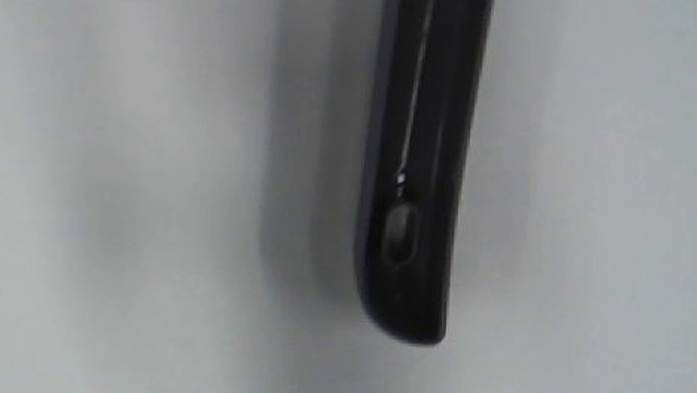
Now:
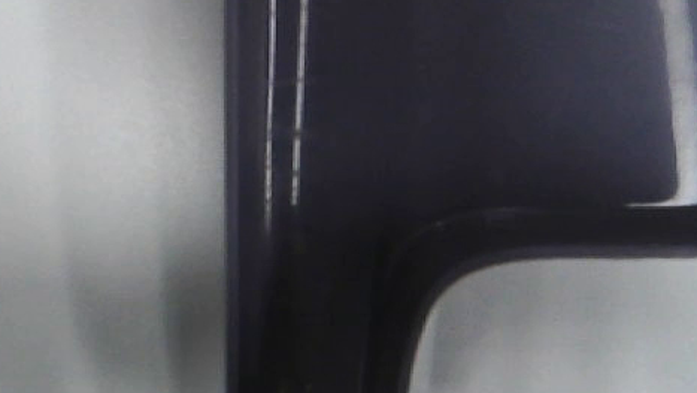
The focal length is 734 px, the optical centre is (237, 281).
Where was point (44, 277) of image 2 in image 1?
out of view
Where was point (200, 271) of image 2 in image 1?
out of view
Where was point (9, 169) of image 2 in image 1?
out of view
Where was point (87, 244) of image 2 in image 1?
out of view
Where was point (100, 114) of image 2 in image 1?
out of view
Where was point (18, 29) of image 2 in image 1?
out of view
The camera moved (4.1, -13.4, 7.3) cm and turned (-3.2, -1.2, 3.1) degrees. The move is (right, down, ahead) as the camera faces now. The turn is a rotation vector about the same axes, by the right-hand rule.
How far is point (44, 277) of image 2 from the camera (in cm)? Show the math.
In image 1: out of view, so can't triangulate
Depth: about 15.8 cm
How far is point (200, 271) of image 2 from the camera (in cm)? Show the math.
In image 1: out of view, so can't triangulate
Depth: about 15.6 cm
